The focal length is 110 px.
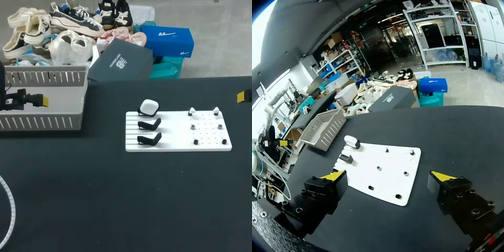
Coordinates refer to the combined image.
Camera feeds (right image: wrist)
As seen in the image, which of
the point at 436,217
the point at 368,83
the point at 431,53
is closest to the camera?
the point at 436,217

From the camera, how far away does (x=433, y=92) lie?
1147mm

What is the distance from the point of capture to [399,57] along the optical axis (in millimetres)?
3427

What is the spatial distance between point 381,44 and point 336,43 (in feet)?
5.200

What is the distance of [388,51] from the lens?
11.450ft

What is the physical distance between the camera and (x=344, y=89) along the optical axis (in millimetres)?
1894

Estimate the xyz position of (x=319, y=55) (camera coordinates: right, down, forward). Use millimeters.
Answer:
(-2745, -3214, 3808)

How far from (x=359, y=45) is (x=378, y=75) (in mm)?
1299

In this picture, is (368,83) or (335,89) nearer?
(368,83)

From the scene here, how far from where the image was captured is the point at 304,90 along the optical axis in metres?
3.654

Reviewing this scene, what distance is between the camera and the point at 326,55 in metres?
3.189

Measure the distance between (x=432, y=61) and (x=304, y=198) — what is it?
333.0 cm

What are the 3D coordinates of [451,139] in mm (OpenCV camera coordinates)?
(201, 35, 256)

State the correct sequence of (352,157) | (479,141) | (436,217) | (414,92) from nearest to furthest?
1. (436,217)
2. (479,141)
3. (352,157)
4. (414,92)

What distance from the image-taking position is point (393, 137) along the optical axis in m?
0.363

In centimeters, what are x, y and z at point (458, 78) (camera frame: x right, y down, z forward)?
(159.0, -100.6, 166.7)

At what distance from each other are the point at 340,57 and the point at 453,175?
438.8cm

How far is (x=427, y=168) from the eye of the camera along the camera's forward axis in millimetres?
237

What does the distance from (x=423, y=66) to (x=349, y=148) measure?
10.606 ft

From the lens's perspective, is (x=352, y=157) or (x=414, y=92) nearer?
(x=352, y=157)

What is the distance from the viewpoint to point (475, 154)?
18.8 cm

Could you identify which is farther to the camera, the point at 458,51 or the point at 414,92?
the point at 458,51

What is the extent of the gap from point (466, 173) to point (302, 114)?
2544 mm
